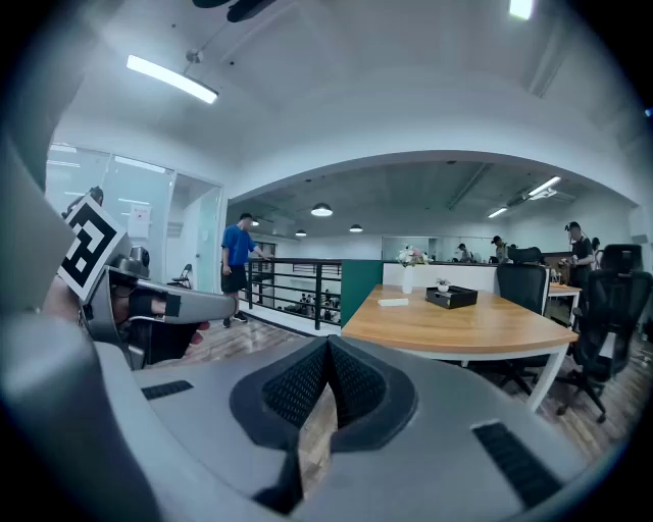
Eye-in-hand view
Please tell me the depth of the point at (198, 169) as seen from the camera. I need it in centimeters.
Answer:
202.7 centimeters.
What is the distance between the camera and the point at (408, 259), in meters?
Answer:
1.010 meters.
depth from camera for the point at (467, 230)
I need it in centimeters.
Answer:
424.4 centimeters.
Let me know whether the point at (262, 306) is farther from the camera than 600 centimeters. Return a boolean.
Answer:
False
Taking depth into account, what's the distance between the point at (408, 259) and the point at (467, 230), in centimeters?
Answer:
550.6 centimeters.
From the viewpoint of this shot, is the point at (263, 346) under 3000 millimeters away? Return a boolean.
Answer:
True
